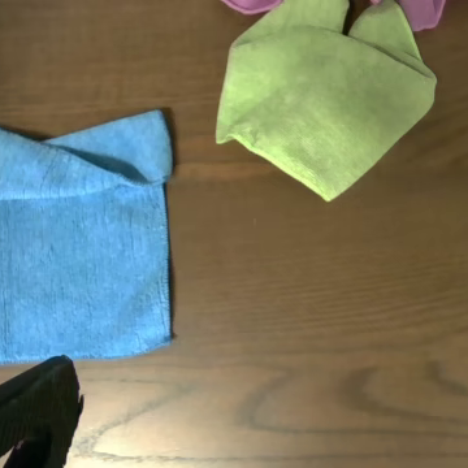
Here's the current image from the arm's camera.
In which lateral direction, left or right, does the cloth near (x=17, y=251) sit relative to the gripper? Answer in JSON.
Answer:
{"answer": "left"}
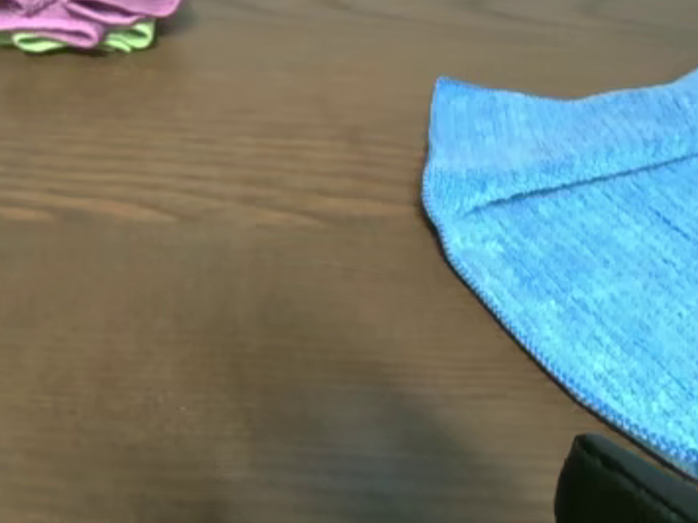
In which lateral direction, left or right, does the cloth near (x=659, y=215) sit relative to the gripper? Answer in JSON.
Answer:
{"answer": "right"}
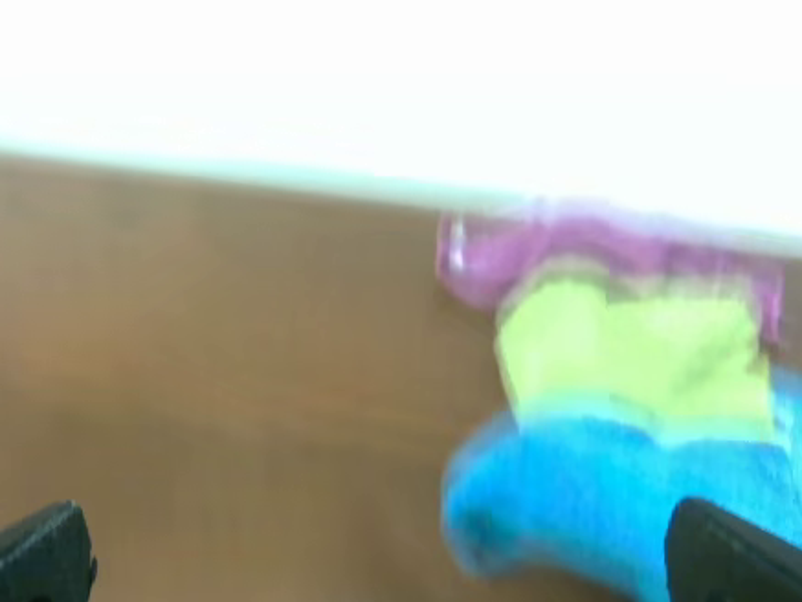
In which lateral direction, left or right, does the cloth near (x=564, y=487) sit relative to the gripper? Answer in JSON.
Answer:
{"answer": "right"}
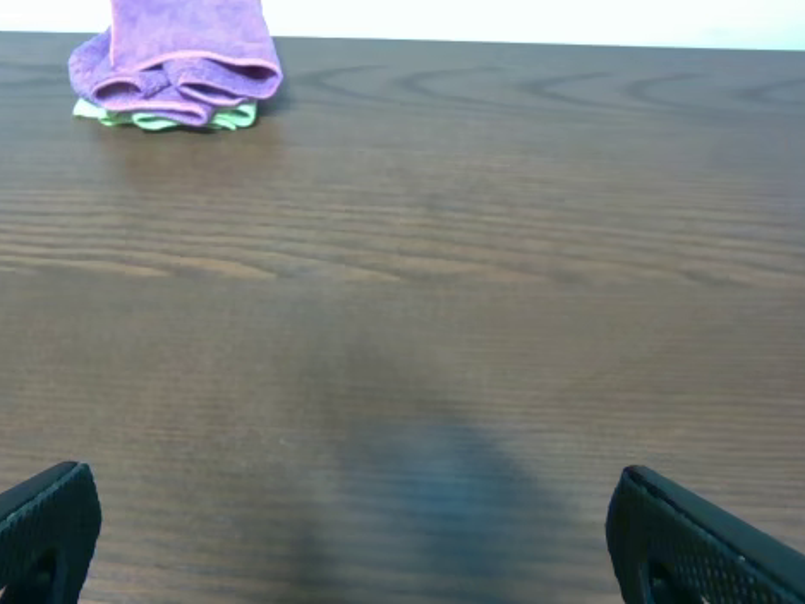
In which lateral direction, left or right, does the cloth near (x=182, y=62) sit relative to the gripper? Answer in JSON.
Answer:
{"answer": "left"}
